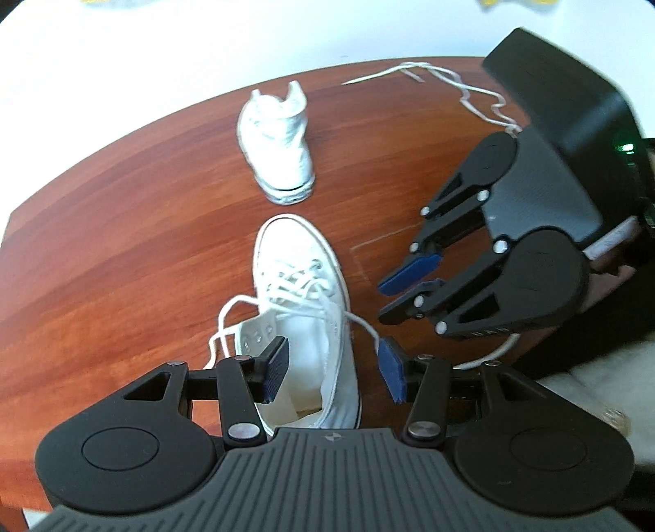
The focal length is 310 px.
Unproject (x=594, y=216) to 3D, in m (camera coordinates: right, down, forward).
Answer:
(0.111, -0.022, 0.095)

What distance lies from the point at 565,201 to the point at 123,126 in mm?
757

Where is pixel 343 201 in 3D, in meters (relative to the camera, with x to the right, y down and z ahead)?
(0.011, -0.089, 0.400)

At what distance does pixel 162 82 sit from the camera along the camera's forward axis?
1.566ft

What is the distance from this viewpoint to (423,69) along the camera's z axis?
1.982 feet

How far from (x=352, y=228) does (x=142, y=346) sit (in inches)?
11.82

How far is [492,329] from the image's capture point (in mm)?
133

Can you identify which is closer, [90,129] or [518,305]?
[518,305]

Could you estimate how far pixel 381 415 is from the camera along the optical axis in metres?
0.275

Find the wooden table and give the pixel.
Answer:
[123, 229]

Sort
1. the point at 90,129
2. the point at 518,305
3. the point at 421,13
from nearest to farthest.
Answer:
1. the point at 518,305
2. the point at 90,129
3. the point at 421,13

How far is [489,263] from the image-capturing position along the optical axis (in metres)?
0.143

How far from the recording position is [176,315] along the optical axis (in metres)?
0.326

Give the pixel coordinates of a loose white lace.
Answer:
[466, 96]

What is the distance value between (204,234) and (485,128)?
0.523 metres

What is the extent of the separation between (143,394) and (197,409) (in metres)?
0.254

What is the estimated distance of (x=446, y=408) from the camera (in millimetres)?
70

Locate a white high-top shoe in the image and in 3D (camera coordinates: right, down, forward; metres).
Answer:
[303, 295], at (-0.028, 0.023, 0.264)

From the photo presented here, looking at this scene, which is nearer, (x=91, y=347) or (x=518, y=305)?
(x=518, y=305)

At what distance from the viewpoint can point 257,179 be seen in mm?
400
